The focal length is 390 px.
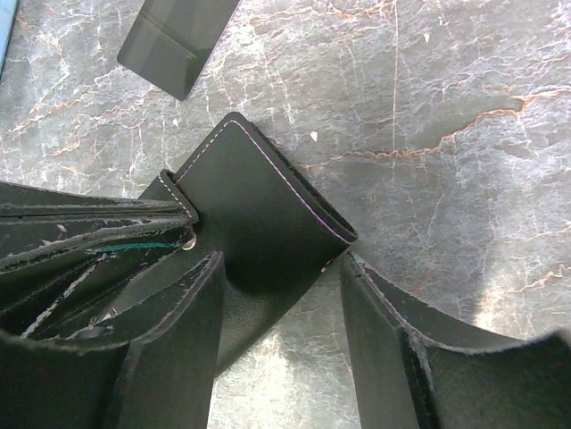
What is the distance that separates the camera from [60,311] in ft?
0.393

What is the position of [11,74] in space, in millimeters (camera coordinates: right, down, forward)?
(-169, -86, 236)

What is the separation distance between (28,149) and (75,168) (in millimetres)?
41

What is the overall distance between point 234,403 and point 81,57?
19.9cm

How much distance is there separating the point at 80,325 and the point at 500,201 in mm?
152

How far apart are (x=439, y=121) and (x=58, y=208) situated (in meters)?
0.133

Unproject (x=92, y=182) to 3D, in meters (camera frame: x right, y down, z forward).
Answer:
(-0.103, -0.017, 0.206)

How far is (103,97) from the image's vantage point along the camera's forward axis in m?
0.207

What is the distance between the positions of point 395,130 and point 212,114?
0.276ft

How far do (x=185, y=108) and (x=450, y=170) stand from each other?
12.3 centimetres

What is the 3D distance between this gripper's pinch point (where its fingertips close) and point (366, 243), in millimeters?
33

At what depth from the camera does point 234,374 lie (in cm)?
16.8

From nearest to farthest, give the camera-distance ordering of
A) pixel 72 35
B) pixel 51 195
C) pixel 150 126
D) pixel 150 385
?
pixel 150 385 → pixel 51 195 → pixel 150 126 → pixel 72 35

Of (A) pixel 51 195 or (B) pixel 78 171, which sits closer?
(A) pixel 51 195

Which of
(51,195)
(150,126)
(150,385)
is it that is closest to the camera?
(150,385)

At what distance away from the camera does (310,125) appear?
0.163 m

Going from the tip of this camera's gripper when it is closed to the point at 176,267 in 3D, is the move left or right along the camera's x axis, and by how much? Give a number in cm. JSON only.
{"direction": "left", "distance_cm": 4.6}

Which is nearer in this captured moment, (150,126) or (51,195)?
(51,195)

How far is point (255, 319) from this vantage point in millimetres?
155

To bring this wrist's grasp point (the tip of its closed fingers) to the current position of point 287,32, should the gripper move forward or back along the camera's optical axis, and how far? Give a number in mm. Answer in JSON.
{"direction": "forward", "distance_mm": 20}

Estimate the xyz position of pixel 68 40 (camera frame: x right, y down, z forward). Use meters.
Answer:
(-0.124, -0.099, 0.220)

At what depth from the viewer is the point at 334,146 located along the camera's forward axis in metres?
0.159

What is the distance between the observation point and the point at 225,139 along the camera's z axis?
15.7cm

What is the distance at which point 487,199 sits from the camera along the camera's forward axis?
13.7cm

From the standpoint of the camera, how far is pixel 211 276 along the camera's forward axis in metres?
0.117

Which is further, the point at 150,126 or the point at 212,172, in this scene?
the point at 150,126

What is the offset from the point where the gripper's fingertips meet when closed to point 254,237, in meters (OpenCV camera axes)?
(-0.011, -0.008, 0.002)
